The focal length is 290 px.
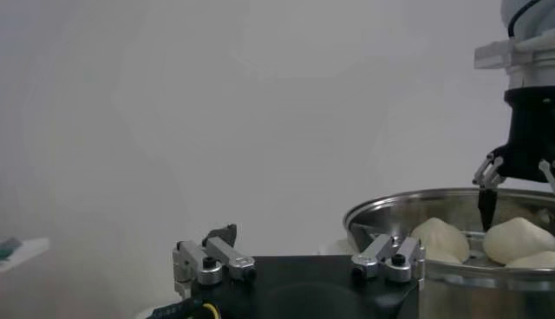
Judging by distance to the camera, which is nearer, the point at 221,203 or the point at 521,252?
the point at 521,252

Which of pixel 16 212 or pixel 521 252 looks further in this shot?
pixel 16 212

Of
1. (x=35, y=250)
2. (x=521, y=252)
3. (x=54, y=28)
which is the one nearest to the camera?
(x=521, y=252)

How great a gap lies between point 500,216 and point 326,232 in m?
0.342

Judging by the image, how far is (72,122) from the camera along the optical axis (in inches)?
24.50

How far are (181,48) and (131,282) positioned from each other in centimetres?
54.3

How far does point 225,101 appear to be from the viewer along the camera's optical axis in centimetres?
63.6

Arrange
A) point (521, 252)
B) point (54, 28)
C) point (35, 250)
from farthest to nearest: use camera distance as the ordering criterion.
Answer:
1. point (54, 28)
2. point (35, 250)
3. point (521, 252)

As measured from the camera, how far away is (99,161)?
632 millimetres

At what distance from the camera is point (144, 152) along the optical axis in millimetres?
636

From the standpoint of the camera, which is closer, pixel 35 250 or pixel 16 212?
pixel 35 250

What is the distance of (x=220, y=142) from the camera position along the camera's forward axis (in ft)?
2.108

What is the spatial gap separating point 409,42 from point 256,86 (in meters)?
0.364

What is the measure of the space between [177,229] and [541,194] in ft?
2.187

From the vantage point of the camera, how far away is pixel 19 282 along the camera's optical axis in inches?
25.34

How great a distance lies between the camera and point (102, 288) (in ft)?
2.148

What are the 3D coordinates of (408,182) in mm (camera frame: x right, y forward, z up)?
(303, 673, -48)

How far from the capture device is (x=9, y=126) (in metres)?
0.616

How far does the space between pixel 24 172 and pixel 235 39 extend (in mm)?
553

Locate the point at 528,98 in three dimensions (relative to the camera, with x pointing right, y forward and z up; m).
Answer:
(0.299, 0.340, 0.077)

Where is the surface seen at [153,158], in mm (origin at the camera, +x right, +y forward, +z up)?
(-286, 638, 9)

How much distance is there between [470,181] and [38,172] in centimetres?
99.9

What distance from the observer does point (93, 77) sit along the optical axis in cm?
61.7
